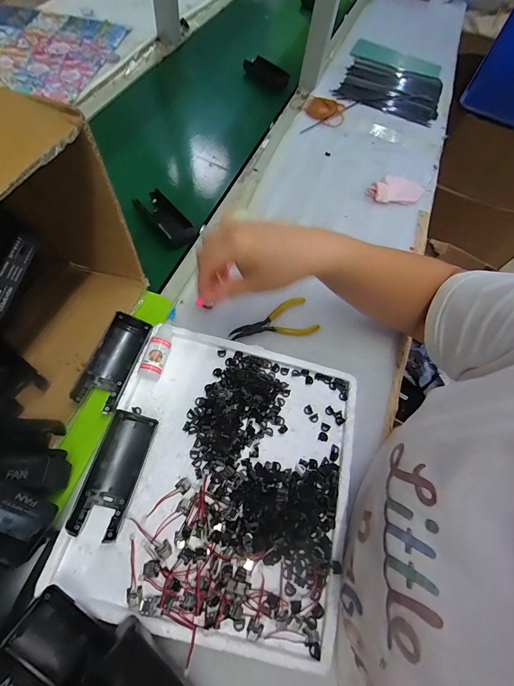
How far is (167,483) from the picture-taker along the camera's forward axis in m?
0.314

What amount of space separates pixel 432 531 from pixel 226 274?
0.830 ft

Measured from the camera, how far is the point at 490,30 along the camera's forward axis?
4.709 ft

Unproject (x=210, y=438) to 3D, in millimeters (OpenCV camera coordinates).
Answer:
(-48, 100, 332)

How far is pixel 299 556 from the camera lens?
30.0 centimetres

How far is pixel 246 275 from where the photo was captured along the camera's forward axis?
29.8 centimetres

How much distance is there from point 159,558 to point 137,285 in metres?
0.301

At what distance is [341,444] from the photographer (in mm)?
347

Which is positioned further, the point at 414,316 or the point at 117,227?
the point at 414,316

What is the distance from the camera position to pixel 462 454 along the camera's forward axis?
21.9 centimetres

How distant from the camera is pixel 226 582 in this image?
28.0cm

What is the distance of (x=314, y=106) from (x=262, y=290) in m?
0.565

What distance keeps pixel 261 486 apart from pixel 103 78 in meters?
0.797

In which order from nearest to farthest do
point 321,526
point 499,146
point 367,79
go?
point 321,526
point 367,79
point 499,146

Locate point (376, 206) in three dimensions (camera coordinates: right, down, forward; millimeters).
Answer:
(211, -241, 564)

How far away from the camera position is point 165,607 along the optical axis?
268mm

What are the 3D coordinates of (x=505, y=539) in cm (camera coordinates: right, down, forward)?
(14.9, 11.8, 19.0)

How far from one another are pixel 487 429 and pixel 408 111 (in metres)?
0.743

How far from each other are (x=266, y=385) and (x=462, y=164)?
95.8cm

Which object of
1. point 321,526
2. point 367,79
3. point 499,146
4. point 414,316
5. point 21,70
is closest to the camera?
point 321,526

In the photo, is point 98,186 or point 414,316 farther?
point 414,316

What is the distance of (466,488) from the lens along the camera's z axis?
21.0cm
